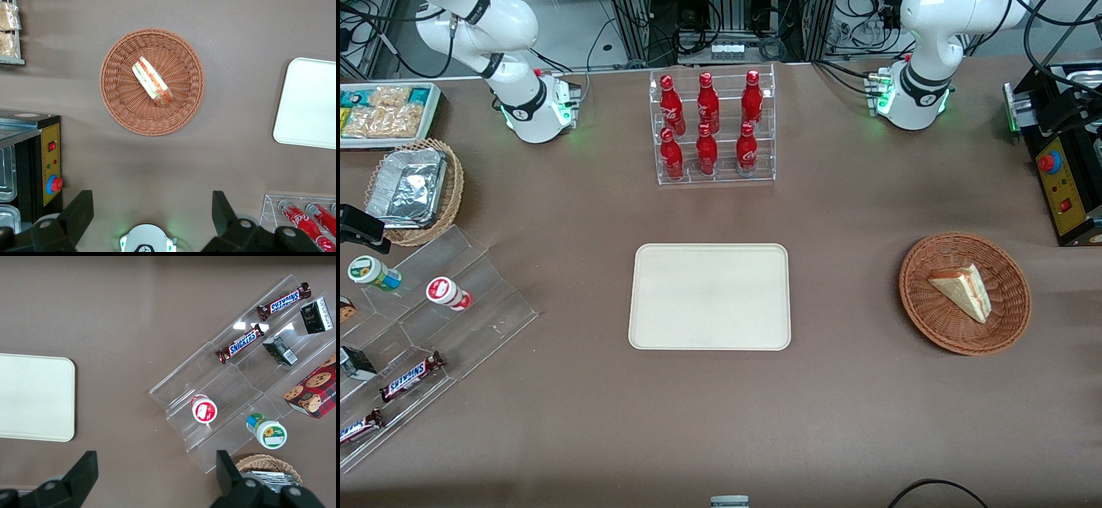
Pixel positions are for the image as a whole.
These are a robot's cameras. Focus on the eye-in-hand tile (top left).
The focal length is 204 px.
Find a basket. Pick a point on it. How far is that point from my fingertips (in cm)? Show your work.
Where the fingertips would meet: pixel (154, 194), depth ≈ 16.3 cm
Basket: pixel (118, 99), depth ≈ 61.3 cm
Forward = object depth - fingertip depth = 61.3 - 16.3 = 45.0 cm
Right of the fingertips ≈ -14.0 cm
Down from the fingertips ≈ -13.9 cm
Straight-line distance = √(forward² + right² + down²) = √(45.0² + (-14.0)² + (-13.9)²) = 49.1 cm
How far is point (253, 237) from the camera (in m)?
0.095
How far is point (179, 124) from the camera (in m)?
0.593
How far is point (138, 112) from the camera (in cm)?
62.6
